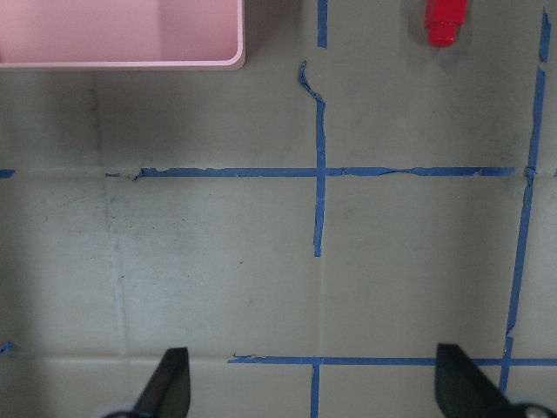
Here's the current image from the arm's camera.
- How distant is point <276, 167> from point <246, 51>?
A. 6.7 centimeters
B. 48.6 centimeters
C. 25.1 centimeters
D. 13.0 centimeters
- D. 13.0 centimeters
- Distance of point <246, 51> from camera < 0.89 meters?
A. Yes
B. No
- A. Yes
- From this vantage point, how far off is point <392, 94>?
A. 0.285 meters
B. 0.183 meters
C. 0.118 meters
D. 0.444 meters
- D. 0.444 meters
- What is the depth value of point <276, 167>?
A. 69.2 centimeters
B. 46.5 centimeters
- B. 46.5 centimeters
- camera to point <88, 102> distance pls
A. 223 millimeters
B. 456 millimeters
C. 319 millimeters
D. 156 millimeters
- B. 456 millimeters
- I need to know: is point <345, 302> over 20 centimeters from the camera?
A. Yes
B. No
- A. Yes
